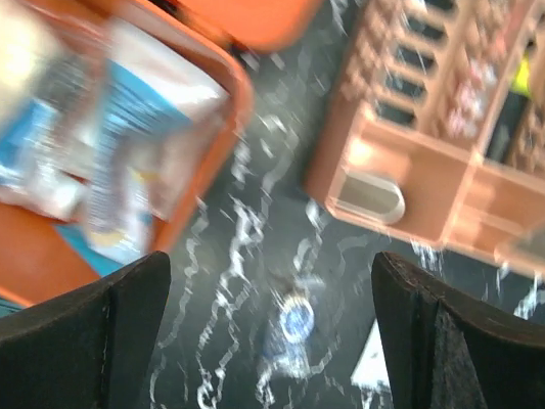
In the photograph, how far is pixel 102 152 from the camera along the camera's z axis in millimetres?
242

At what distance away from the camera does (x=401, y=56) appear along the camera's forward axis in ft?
1.064

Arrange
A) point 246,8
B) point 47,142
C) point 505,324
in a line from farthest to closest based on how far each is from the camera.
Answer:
point 47,142
point 246,8
point 505,324

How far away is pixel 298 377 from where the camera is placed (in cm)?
36.4

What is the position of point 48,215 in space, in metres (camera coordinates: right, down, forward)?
(-0.157, 0.008, 0.288)

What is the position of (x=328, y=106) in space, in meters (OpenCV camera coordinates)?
(0.046, -0.079, 0.327)

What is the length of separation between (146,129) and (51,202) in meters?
0.092

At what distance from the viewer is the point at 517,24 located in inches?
12.13

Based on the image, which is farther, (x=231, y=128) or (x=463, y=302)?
(x=231, y=128)

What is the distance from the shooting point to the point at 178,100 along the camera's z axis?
238mm

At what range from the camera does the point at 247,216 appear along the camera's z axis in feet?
1.097

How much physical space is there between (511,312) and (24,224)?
424mm

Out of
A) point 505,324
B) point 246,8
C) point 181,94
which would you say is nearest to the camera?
point 505,324

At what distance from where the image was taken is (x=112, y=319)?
0.326ft

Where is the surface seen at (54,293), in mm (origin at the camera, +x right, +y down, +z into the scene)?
(-118, 49, 222)

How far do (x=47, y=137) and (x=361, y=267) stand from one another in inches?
10.20

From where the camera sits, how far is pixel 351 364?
1.208ft

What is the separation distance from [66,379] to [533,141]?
35.7 cm

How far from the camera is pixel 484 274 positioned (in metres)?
0.368

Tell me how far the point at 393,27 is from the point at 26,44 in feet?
0.672

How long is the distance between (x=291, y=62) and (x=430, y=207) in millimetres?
154

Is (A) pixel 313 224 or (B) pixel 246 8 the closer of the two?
(B) pixel 246 8
